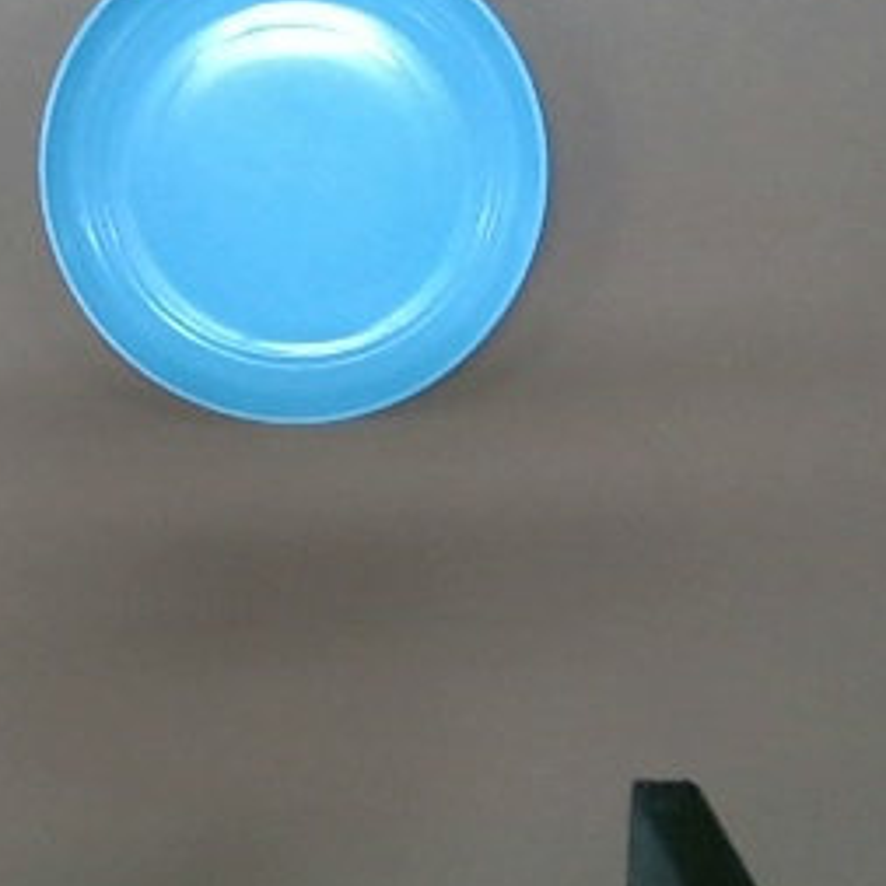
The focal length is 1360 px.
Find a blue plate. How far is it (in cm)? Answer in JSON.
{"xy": [295, 169], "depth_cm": 54.4}
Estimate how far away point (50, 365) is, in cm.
56.4
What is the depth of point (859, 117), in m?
0.540
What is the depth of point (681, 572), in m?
0.573
